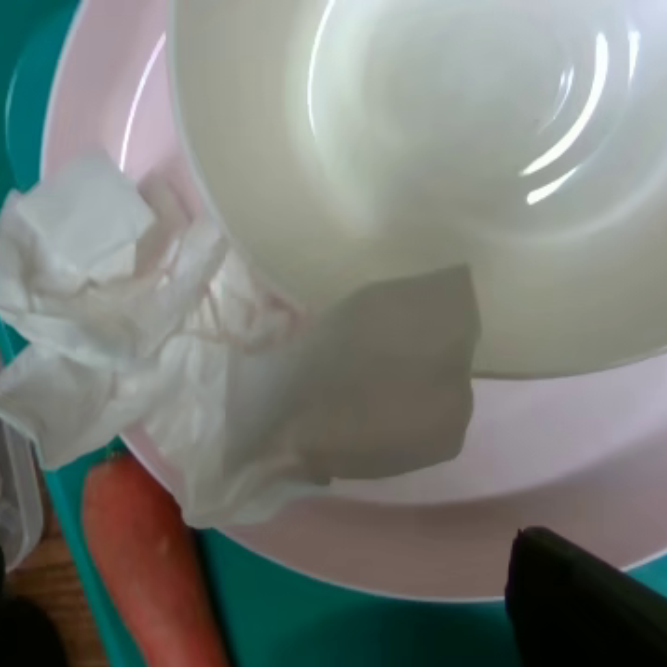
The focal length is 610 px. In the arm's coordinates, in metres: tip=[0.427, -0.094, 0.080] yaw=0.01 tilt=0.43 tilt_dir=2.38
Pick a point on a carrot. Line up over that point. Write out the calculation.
Carrot: at (136, 531)
Going straight down, the gripper lands at: (285, 501)
Gap right in the picture: about -0.053 m
Gap up in the picture: about -0.032 m
Picture right, in the arm's axes = (cos(yaw), sin(yaw)) = (cos(0.01), sin(0.01)) = (1.000, 0.010)
Picture up, in the arm's axes = (-sin(yaw), cos(yaw)) = (-0.010, 1.000)
Move = gap right * picture right + gap up * picture up = -0.053 * (1.000, 0.010) + (-0.032) * (-0.010, 1.000) = (-0.053, -0.033) m
Target = tip + move = (0.427, -0.094) + (-0.053, -0.033) = (0.374, -0.127) m
Distance to move = sqrt((-0.053)^2 + (-0.033)^2) = 0.062 m
Lined up already (within 0.02 m)? 0.062 >= 0.02, so no
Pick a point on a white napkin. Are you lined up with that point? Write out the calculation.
White napkin: at (282, 399)
Going straight down, the gripper lands at: (285, 501)
Gap right in the picture: about 0.000 m
Gap up in the picture: about 0.021 m
Picture right, in the arm's axes = (cos(yaw), sin(yaw)) = (cos(0.01), sin(0.01)) = (1.000, 0.010)
Picture up, in the arm's axes = (-sin(yaw), cos(yaw)) = (-0.010, 1.000)
Move = gap right * picture right + gap up * picture up = 0.000 * (1.000, 0.010) + 0.021 * (-0.010, 1.000) = (0.000, 0.021) m
Target = tip + move = (0.427, -0.094) + (0.000, 0.021) = (0.427, -0.073) m
Distance to move = sqrt(0.000^2 + 0.021^2) = 0.021 m
Lined up (within 0.02 m)? 0.021 >= 0.02, so no
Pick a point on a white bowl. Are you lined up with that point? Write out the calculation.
White bowl: at (584, 146)
Going straight down, the gripper lands at: (285, 501)
Gap right in the picture: about 0.054 m
Gap up in the picture: about 0.070 m
Picture right, in the arm's axes = (cos(yaw), sin(yaw)) = (cos(0.01), sin(0.01)) = (1.000, 0.010)
Picture up, in the arm's axes = (-sin(yaw), cos(yaw)) = (-0.010, 1.000)
Move = gap right * picture right + gap up * picture up = 0.054 * (1.000, 0.010) + 0.070 * (-0.010, 1.000) = (0.053, 0.071) m
Target = tip + move = (0.427, -0.094) + (0.053, 0.071) = (0.480, -0.023) m
Distance to move = sqrt(0.053^2 + 0.071^2) = 0.089 m
Lined up (within 0.02 m)? 0.089 >= 0.02, so no
